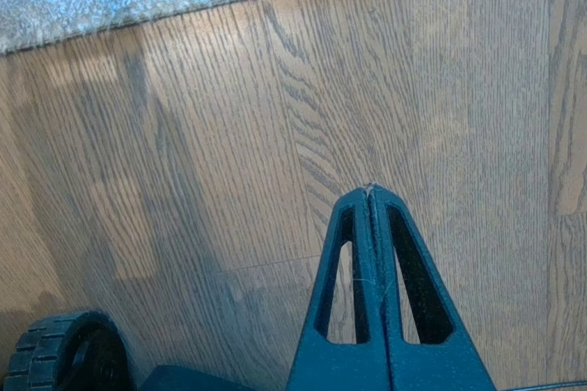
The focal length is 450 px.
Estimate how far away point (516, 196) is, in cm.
47.0
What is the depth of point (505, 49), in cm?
41.2
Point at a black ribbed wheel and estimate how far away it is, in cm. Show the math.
Pixel: (69, 358)
Endpoints: (11, 356), (125, 355)
Span in the image = √((125 − 11)² + (356 − 355)²) = 114 px
True span ≈ 12.4 cm
Depth = focal length × true span / span in the image = 450 × 12.4 / 114 = 48.9 cm
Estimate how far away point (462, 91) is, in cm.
42.9
